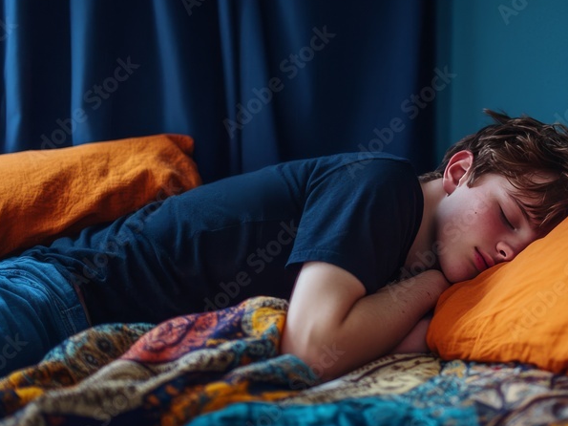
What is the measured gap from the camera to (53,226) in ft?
5.03

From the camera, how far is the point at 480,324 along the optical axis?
3.41 ft

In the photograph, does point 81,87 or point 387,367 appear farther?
point 81,87

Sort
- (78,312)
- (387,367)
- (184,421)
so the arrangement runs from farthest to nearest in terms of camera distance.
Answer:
1. (78,312)
2. (387,367)
3. (184,421)

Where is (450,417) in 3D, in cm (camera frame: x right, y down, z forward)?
(20, 25, 84)

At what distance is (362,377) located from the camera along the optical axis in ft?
3.40

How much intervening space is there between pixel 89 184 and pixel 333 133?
2.31ft

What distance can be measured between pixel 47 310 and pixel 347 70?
1078mm

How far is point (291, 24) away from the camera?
75.8 inches

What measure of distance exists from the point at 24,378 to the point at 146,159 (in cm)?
86

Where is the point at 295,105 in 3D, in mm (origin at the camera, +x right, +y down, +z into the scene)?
(33, -298, 1974)

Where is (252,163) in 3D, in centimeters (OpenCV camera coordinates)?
(-9, -14, 197)

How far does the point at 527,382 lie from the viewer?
90 cm

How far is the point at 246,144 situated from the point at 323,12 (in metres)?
0.41

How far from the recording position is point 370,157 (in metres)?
1.27

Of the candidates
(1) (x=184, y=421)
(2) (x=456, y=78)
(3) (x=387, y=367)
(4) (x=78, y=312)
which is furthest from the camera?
(2) (x=456, y=78)

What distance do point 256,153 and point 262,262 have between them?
698 mm

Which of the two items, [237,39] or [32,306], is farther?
[237,39]

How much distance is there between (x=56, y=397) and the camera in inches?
32.7

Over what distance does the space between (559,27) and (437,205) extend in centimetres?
47

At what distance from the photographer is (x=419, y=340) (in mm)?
1156

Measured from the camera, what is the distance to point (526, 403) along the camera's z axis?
2.78ft

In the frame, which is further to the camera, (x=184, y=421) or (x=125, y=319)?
(x=125, y=319)
